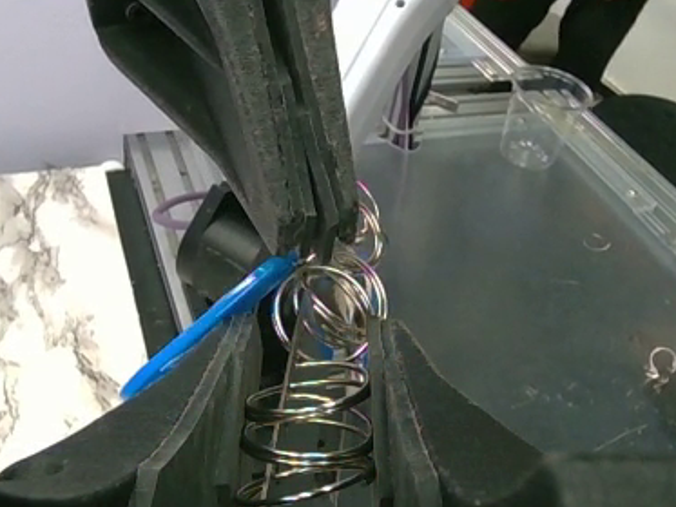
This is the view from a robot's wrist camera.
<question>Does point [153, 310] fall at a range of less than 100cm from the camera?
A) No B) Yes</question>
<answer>B) Yes</answer>
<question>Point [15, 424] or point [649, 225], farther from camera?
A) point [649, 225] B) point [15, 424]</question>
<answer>A) point [649, 225]</answer>
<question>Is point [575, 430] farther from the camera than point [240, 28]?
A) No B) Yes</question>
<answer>B) Yes</answer>
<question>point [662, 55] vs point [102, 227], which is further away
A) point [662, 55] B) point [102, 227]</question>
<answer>A) point [662, 55]</answer>
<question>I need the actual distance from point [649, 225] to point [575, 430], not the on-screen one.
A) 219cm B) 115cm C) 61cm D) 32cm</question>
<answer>D) 32cm</answer>
